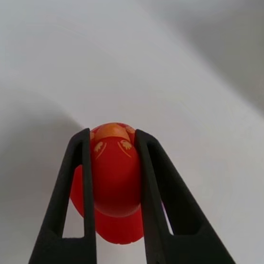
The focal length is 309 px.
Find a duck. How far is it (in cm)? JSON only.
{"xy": [115, 179], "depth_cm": 11.4}
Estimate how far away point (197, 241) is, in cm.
7.6
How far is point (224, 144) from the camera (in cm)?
19.9
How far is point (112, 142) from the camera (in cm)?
11.9
